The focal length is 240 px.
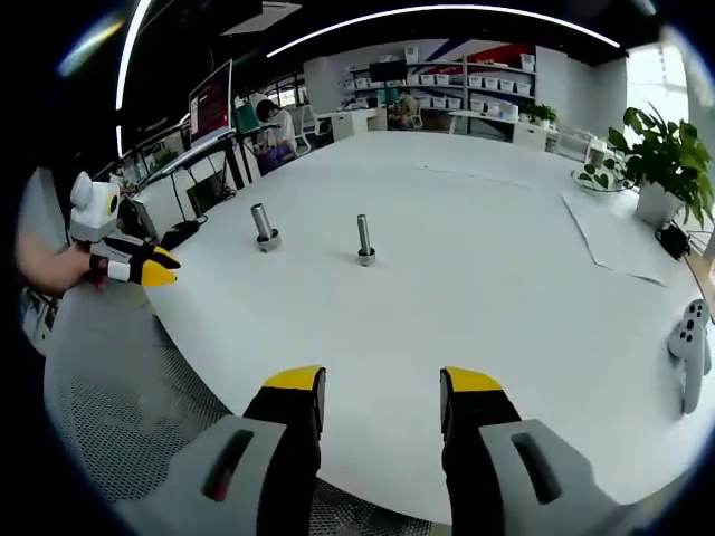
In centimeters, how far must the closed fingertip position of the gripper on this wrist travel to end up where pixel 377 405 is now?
5.5

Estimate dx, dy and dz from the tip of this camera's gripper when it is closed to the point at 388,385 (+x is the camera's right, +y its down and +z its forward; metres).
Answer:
(0.001, 0.036, 0.037)

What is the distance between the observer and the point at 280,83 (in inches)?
164.03

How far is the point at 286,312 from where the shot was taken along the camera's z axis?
9.15 inches

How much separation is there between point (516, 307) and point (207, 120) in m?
0.97

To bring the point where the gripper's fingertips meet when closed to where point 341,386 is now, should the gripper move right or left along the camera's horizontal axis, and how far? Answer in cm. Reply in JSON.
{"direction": "left", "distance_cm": 3.6}

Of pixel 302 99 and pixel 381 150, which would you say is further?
pixel 302 99

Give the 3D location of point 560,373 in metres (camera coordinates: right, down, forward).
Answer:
(0.164, 0.093, 0.141)

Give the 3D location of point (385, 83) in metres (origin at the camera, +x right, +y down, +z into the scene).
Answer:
(0.229, -3.075, 3.071)

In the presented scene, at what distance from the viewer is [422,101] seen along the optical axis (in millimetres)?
4230

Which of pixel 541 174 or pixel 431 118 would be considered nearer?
pixel 541 174

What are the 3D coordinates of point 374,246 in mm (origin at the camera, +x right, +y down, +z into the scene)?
(3, -27, 303)

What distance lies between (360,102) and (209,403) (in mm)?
5688

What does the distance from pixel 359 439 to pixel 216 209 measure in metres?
0.62

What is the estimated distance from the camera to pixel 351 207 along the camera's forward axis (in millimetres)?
398

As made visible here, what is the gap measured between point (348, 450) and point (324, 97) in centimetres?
629.4

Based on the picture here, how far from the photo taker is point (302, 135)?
8.880 ft

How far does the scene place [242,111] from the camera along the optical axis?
5.257ft

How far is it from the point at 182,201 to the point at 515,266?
2.33 m

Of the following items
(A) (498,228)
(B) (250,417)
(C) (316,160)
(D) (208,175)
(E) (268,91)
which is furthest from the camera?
(E) (268,91)

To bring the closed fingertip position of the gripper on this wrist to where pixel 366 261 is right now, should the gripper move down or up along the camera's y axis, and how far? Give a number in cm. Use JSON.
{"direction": "up", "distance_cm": 6.1}

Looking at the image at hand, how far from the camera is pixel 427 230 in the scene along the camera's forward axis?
1.052ft

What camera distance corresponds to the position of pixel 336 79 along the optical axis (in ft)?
14.31

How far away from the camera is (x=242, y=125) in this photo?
167.7 centimetres

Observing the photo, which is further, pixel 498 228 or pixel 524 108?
pixel 524 108

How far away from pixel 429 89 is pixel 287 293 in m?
5.60

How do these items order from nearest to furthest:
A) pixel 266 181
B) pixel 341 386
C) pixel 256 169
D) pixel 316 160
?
pixel 341 386, pixel 266 181, pixel 316 160, pixel 256 169
